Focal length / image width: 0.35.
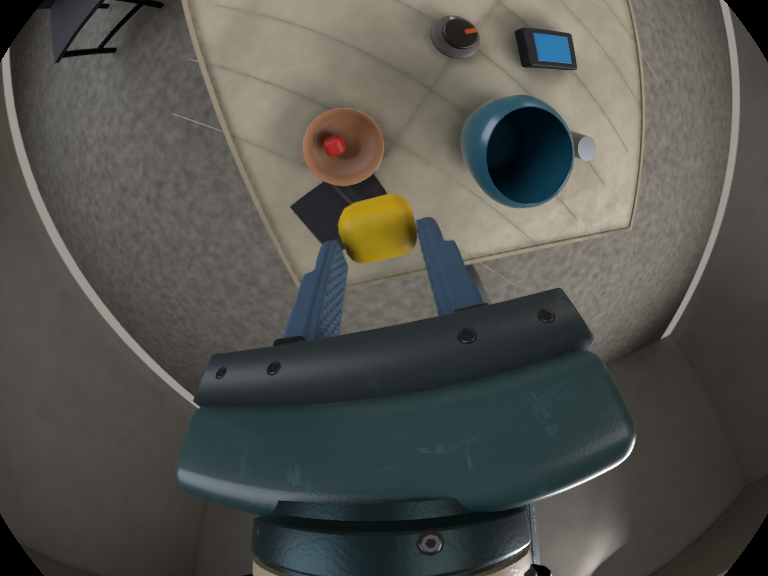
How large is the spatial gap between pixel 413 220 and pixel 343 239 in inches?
1.59

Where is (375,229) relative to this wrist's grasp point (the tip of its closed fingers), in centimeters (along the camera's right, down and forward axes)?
(-0.2, -0.6, -1.1)

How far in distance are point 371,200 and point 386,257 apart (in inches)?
1.35

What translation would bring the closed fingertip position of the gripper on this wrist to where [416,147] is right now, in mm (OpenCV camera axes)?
(71, -271, 360)

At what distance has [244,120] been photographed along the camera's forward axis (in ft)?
1.46

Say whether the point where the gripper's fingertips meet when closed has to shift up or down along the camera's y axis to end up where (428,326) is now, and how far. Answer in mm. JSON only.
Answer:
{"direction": "down", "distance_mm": 34}

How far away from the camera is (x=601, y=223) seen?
2.007 feet

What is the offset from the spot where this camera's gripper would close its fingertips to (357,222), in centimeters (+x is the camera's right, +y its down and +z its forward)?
(-1.2, -1.0, -1.1)

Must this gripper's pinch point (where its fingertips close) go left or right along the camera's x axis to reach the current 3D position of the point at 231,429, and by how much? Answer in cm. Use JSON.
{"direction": "left", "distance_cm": 3.5}

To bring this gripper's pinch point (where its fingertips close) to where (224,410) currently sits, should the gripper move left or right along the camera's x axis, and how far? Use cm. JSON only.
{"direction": "left", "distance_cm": 4.0}

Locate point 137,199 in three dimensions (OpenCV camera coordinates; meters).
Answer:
(-1.600, -0.574, 1.152)

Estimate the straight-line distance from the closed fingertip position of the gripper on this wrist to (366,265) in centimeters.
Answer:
54.9

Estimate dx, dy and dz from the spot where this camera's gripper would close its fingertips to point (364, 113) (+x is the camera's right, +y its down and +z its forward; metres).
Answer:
(-0.034, -0.297, 0.272)

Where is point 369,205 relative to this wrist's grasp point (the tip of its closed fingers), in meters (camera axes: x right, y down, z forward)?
(-0.006, -0.020, -0.007)

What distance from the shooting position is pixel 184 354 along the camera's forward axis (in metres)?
2.13

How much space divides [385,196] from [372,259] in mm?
37

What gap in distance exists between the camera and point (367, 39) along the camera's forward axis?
0.36 m

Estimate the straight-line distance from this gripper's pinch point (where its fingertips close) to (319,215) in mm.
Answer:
498

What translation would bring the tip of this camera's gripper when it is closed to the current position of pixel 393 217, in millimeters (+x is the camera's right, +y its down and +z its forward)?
(7, -12, -13)

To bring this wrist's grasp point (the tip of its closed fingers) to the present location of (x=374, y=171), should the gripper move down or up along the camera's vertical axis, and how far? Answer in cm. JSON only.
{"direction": "up", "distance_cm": 20.5}
